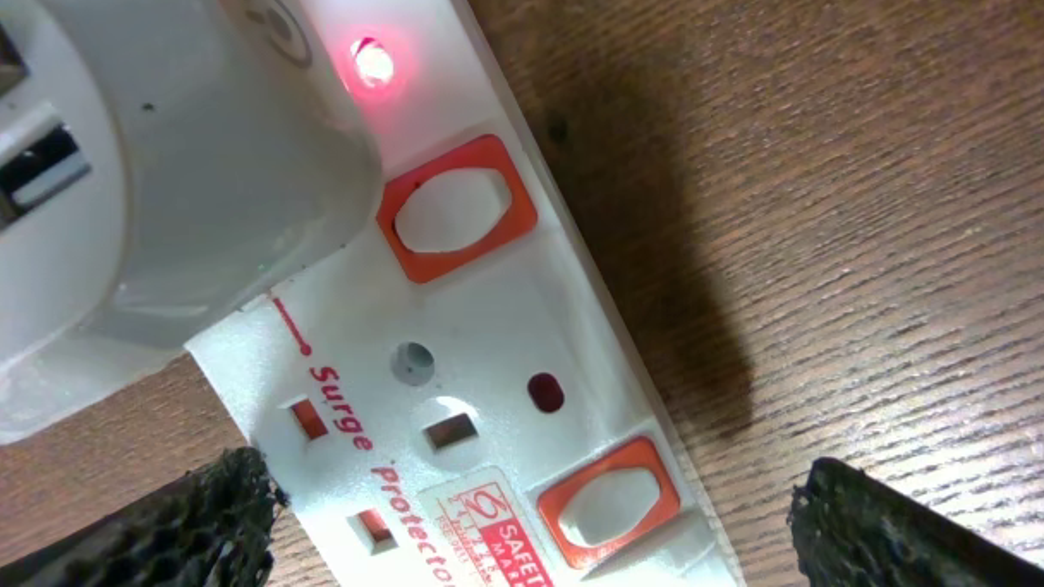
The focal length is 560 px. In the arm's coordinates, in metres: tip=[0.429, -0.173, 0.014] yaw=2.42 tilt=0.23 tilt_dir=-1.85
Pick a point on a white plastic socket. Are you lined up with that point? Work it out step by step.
White plastic socket: at (512, 397)
Where the gripper would land: (540, 481)
Gap right in the image ≈ -0.005 m
Gap up in the image ≈ 0.017 m
Image right, in the arm's axes = (cos(yaw), sin(yaw)) = (cos(2.42), sin(2.42)) = (-0.751, 0.661)
Image up, in the arm's axes = (-sin(yaw), cos(yaw)) = (-0.661, -0.751)
Move = gap right × image right + gap up × image up = -0.005 × (-0.751, 0.661) + 0.017 × (-0.661, -0.751) = (-0.007, -0.016) m
Target = tip + move = (0.429, -0.173) + (-0.007, -0.016) = (0.422, -0.189) m
Distance to move = √((-0.007)² + (-0.016)²) = 0.017 m
Lined up (within 0.02 m)? 0.017 < 0.02, so yes
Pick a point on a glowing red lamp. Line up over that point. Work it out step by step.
Glowing red lamp: at (370, 60)
Where the gripper would land: (540, 481)
Gap right in the image ≈ -0.023 m
Gap up in the image ≈ 0.067 m
Image right, in the arm's axes = (cos(yaw), sin(yaw)) = (cos(2.42), sin(2.42)) = (-0.751, 0.661)
Image up, in the arm's axes = (-sin(yaw), cos(yaw)) = (-0.661, -0.751)
Move = gap right × image right + gap up × image up = -0.023 × (-0.751, 0.661) + 0.067 × (-0.661, -0.751) = (-0.027, -0.066) m
Target = tip + move = (0.429, -0.173) + (-0.027, -0.066) = (0.402, -0.239) m
Distance to move = √((-0.027)² + (-0.066)²) = 0.071 m
Lined up before moving (within 0.02 m)? 0.071 ≥ 0.02, so no
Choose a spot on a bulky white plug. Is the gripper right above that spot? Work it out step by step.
Bulky white plug: at (134, 158)
Where the gripper would land: (540, 481)
Gap right in the image ≈ -0.032 m
Gap up in the image ≈ 0.054 m
Image right, in the arm's axes = (cos(yaw), sin(yaw)) = (cos(2.42), sin(2.42)) = (-0.751, 0.661)
Image up, in the arm's axes = (-sin(yaw), cos(yaw)) = (-0.661, -0.751)
Move = gap right × image right + gap up × image up = -0.032 × (-0.751, 0.661) + 0.054 × (-0.661, -0.751) = (-0.012, -0.062) m
Target = tip + move = (0.429, -0.173) + (-0.012, -0.062) = (0.417, -0.235) m
Distance to move = √((-0.012)² + (-0.062)²) = 0.063 m
Lined up (within 0.02 m)? 0.063 ≥ 0.02, so no
